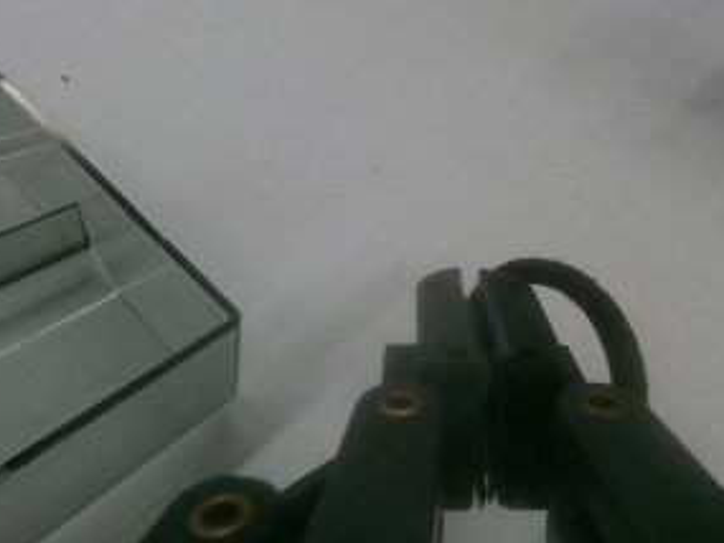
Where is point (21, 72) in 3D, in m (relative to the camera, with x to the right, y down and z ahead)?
(-0.118, -0.069, 0.205)

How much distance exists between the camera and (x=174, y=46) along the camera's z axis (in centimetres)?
23.0

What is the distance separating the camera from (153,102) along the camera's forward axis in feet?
0.684

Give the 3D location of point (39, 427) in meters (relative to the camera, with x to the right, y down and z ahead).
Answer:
(-0.074, 0.036, 0.133)

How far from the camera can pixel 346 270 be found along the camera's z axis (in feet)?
0.582

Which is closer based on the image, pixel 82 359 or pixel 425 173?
pixel 82 359

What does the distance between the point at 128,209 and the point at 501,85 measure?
19.8 cm

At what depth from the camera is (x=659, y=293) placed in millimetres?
196

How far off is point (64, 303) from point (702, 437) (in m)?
0.189

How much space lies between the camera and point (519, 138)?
9.37 inches

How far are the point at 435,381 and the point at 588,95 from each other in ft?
0.803

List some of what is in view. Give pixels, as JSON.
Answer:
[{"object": "ring", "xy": [588, 313]}]

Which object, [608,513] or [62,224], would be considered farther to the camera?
[62,224]

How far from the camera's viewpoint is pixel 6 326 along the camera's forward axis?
14.5 centimetres

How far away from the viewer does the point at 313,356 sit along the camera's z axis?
157 millimetres

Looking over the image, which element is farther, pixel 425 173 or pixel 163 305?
pixel 425 173

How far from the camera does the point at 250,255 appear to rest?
0.175 m

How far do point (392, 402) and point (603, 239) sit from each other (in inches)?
6.56
